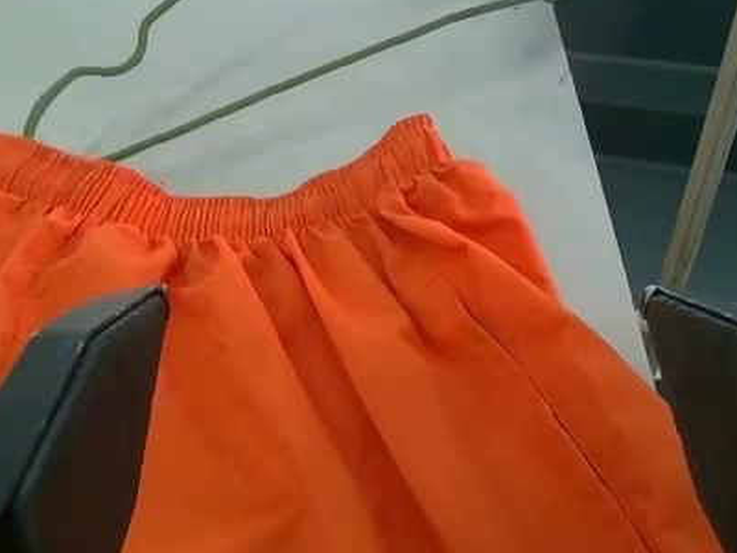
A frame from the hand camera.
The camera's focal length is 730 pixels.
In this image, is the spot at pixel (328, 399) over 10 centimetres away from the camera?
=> yes
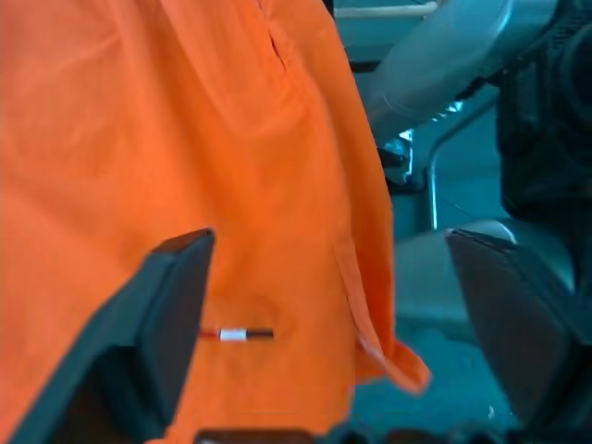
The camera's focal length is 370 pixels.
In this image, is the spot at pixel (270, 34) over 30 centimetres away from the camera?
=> no
